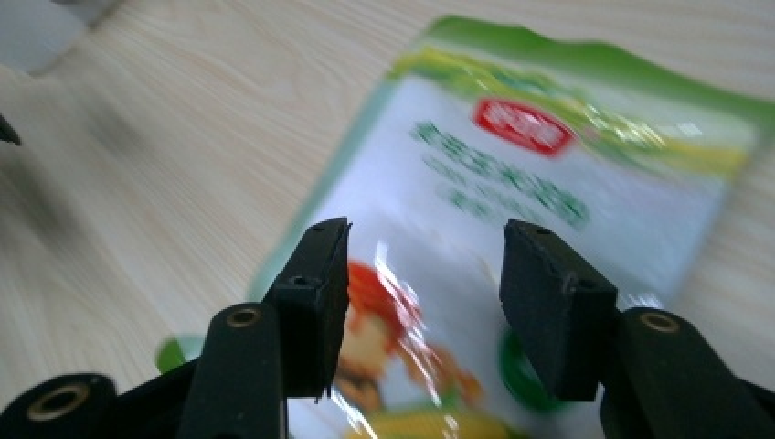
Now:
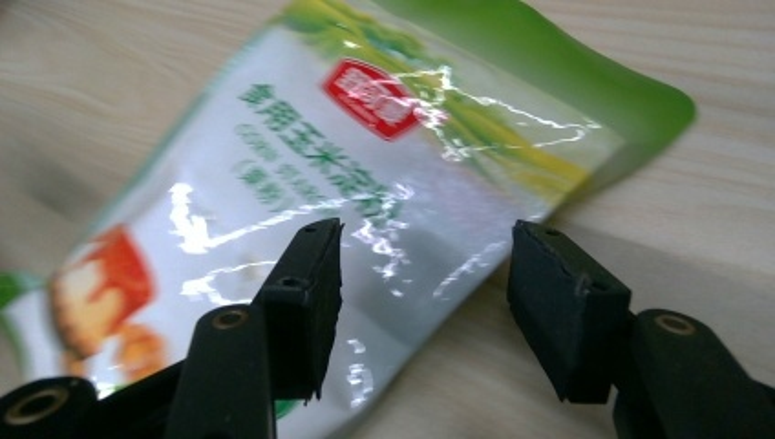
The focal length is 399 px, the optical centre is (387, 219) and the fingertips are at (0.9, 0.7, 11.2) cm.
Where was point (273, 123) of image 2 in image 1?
[452, 154]
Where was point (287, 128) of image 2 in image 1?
[466, 157]
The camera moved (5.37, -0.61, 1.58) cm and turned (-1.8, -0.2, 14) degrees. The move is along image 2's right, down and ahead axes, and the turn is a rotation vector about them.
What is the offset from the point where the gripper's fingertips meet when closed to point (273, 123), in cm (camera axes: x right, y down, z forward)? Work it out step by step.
In image 1: (452, 154)
Lens distortion: small
Corrected for the turn = (452, 154) rotated by (1.8, 0.2, -14) degrees = (435, 127)
Parallax in x = 435 − 273 = 162 px
Pixels from centre = 435 − 387 = 48 px
Depth = (focal length × move right − pixels from centre × move ahead) ÷ parallax = (399 × 5.37 − 48 × 1.58) ÷ 162 = (2142.63 − 75.84) ÷ 162 = 2066.79 ÷ 162 = 12.8 cm
Right of the camera = (x − centre x) × depth ÷ focal length = (273 − 387) × 12.8 ÷ 399 = -3.7 cm
Down from the camera = (y − centre y) × depth ÷ focal length = (123 − 219) × 12.8 ÷ 399 = -3.1 cm
From the fingertips = (right, down, depth) − fingertips = (-3.7, -3.1, 12.8) − (0.9, 0.7, 11.2) = (-4.6, -3.8, 1.6) cm
Between the fingers? no
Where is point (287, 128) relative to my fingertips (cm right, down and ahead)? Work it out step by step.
In image 1: (466, 157)
Lens distortion: small
Corrected for the turn = (466, 157) rotated by (1.8, 0.2, -14) degrees = (449, 127)
Parallax in x = 449 − 287 = 162 px
Pixels from centre = 449 − 387 = 62 px
Depth = (focal length × move right − pixels from centre × move ahead) ÷ parallax = (399 × 5.37 − 62 × 1.58) ÷ 162 = (2142.63 − 97.96) ÷ 162 = 2044.67 ÷ 162 = 12.6 cm
Right of the camera = (x − centre x) × depth ÷ focal length = (287 − 387) × 12.6 ÷ 399 = -3.2 cm
Down from the camera = (y − centre y) × depth ÷ focal length = (128 − 219) × 12.6 ÷ 399 = -2.9 cm
From the fingertips = (right, down, depth) − fingertips = (-3.2, -2.9, 12.6) − (0.9, 0.7, 11.2) = (-4.1, -3.6, 1.4) cm
Between the fingers? no
